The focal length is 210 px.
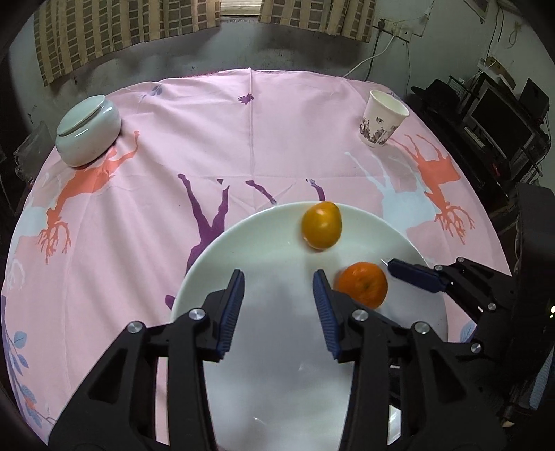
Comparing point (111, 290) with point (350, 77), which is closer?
point (111, 290)

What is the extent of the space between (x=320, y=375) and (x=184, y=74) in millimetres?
1078

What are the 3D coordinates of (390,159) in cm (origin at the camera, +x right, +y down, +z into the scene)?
(18.6, -9.9, 30.5)

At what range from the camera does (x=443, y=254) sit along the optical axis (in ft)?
0.73

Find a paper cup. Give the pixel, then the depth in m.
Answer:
[382, 118], 0.270 m

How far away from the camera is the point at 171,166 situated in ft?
0.80

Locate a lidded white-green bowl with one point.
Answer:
[88,130]

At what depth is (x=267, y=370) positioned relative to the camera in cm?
14.6

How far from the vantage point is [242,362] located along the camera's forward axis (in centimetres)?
14.7

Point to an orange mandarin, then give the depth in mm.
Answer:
[363, 284], 162 mm

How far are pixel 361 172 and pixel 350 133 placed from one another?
0.303 ft

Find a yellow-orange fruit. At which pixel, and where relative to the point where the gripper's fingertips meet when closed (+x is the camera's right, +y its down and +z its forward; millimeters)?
(322, 226), offset (38, -30, 49)

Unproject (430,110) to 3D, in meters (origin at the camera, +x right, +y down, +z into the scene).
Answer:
(0.818, -0.584, 0.808)

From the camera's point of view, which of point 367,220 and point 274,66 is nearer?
point 367,220

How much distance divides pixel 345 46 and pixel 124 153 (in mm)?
1001

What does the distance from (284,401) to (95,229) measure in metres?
0.28

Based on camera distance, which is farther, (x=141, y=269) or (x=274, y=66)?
(x=274, y=66)

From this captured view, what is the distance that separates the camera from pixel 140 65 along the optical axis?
60.6 cm

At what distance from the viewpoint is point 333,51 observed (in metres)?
0.74

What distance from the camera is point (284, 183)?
0.26m

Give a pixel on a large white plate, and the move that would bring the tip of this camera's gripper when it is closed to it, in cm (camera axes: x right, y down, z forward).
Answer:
[264, 243], offset (-1.2, -1.4, 5.9)

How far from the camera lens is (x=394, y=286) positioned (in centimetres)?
19.0
